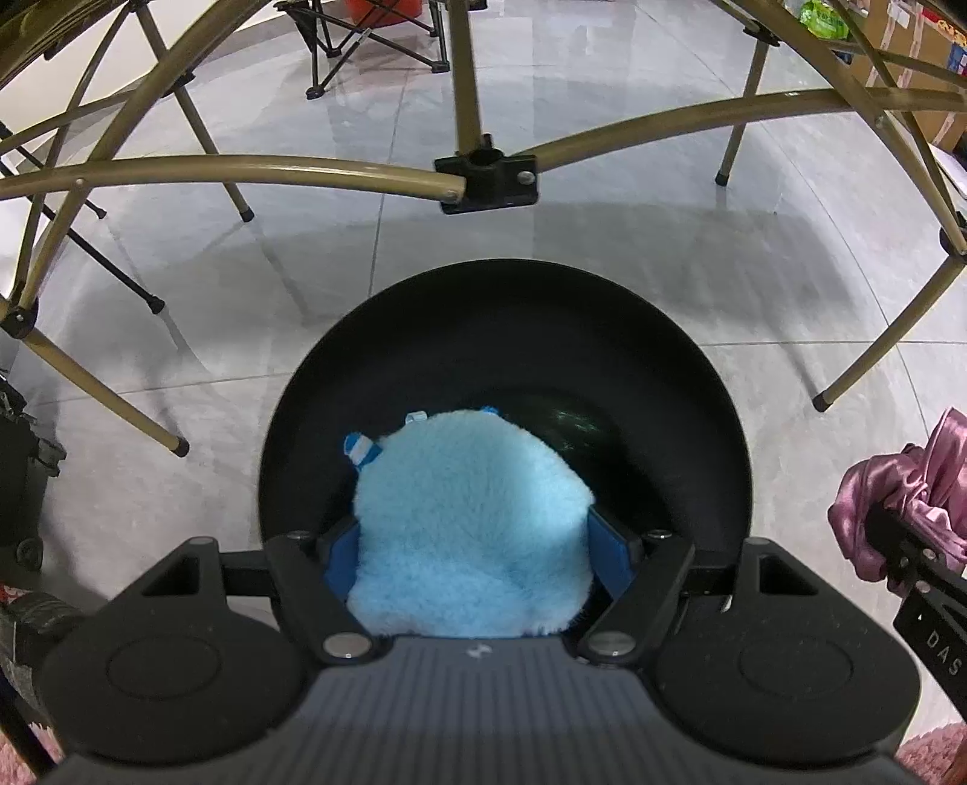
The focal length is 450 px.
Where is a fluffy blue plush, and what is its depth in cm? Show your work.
Position in the image: (471, 526)
Edges: (356, 520), (588, 526)
Size in the image = √((588 − 356)² + (526 − 520)²) = 232 px
True size ≈ 6.8 cm
Depth = focal length × true size ÷ size in the image = 450 × 6.8 ÷ 232 = 13.2 cm
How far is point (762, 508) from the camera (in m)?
0.409
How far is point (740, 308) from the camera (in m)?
0.512
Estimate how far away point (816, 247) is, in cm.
55.6
